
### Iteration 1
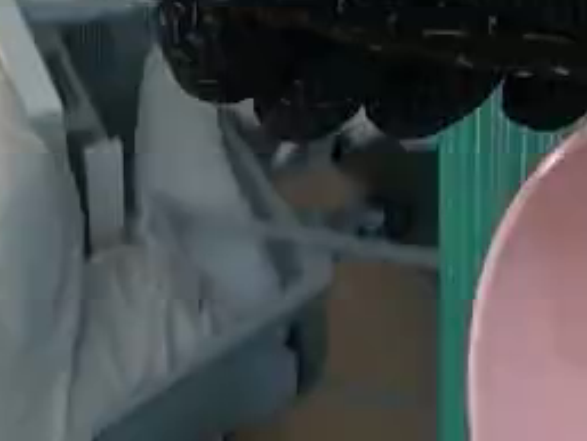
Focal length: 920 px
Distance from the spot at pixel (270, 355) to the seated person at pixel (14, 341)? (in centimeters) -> Approximately 35 centimeters.

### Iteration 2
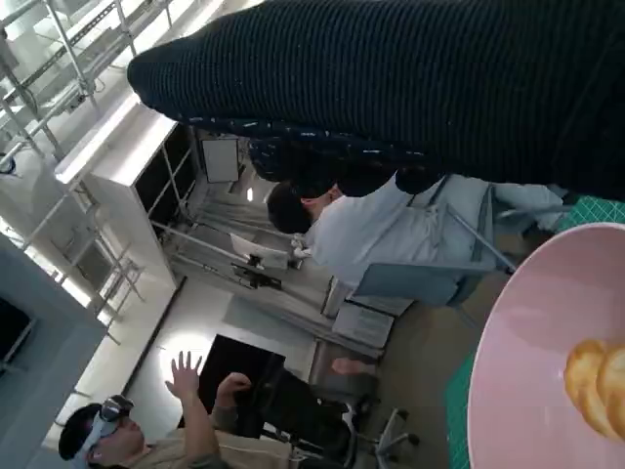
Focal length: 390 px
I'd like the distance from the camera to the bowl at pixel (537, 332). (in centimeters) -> About 31 centimeters.
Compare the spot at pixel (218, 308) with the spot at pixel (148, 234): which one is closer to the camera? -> The spot at pixel (148, 234) is in front.
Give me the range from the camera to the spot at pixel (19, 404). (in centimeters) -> Depth: 285 centimeters.
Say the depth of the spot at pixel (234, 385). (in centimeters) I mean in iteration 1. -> Around 126 centimeters.
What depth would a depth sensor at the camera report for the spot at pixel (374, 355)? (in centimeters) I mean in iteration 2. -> Roughly 414 centimeters from the viewpoint.
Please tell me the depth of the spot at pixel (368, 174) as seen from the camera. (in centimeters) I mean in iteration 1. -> 194 centimeters or so.
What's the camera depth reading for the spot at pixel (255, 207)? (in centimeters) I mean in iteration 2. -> It's 538 centimeters away.
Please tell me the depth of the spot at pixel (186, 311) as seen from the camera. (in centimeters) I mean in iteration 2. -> Looks like 454 centimeters.
